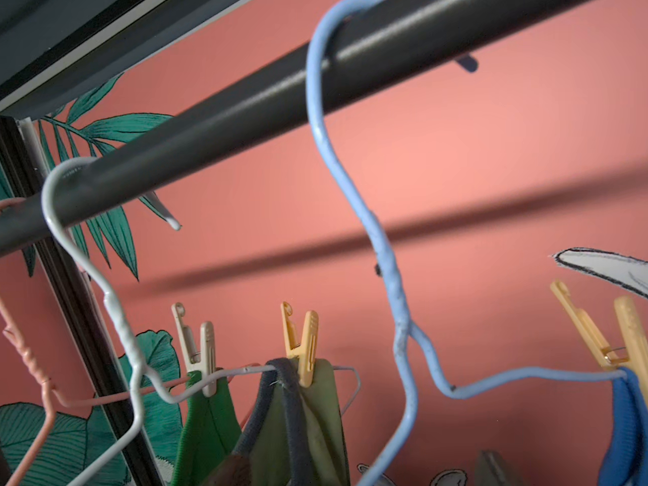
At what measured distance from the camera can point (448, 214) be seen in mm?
408

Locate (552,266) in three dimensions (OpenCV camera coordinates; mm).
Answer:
(268, 27, 369)

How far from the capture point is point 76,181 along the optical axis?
0.161 m

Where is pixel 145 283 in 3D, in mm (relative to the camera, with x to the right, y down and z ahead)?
(-306, 68, 620)

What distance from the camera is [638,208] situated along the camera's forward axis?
331 mm

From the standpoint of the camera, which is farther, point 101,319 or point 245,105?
point 101,319

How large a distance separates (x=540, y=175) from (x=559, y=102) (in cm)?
7.1

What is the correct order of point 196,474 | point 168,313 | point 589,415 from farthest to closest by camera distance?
point 168,313 → point 589,415 → point 196,474

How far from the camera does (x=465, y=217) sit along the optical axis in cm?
40.1

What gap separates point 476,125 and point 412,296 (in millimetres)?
208

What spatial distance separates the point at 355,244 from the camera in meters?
0.461

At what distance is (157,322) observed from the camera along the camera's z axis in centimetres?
62.3

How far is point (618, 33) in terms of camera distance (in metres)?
0.322

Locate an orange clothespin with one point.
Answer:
(634,358)

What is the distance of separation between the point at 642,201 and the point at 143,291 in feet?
2.375

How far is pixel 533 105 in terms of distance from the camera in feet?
1.176

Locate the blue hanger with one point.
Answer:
(401, 326)

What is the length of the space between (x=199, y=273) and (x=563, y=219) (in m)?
0.520

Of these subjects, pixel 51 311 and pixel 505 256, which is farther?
pixel 51 311
